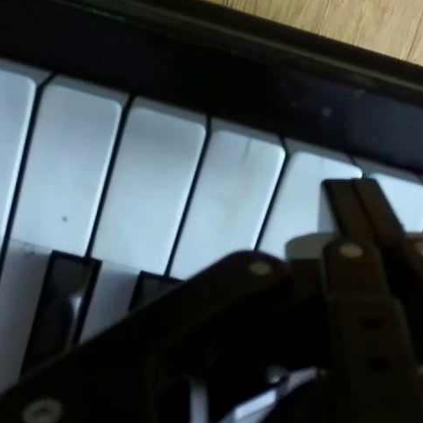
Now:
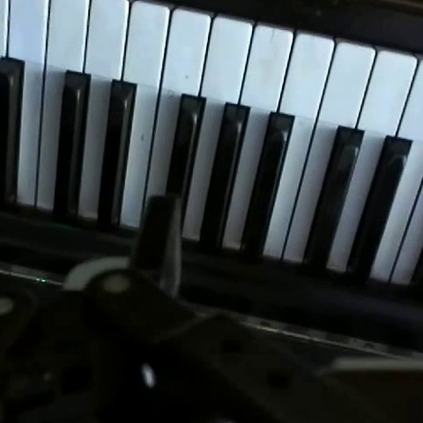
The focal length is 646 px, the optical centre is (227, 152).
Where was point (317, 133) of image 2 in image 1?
hidden
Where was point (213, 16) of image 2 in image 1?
[127, 102]
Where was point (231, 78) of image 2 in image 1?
[155, 227]
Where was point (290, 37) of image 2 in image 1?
[279, 155]
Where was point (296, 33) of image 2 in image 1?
[289, 149]
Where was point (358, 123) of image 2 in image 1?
hidden
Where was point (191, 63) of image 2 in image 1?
[76, 191]
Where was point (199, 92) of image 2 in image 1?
[88, 248]
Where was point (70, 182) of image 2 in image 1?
out of view
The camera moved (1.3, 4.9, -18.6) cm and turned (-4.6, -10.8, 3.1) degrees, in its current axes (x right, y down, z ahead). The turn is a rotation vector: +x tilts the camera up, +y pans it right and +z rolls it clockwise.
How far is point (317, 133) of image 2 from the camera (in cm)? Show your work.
Match in image 1: hidden, so can't triangulate
Depth by eye ≈ 38.2 cm
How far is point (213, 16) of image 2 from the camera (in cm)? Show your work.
Match in image 1: (127, 102)
Lens distortion: small
Corrected for the turn = (127, 102) rotated by (4.6, 10.8, -3.1) degrees = (245, 52)
Disparity in y = 52 - 16 = 36 px
Pixels from centre = 52 - 152 = -100 px
Depth = (focal length * move down - pixels from centre * move ahead) / disparity = (646 * 4.9 - (-100) * (-18.6)) / 36 = (3165.4 - 1860) / 36 = 1305.4 / 36 = 36.3 cm
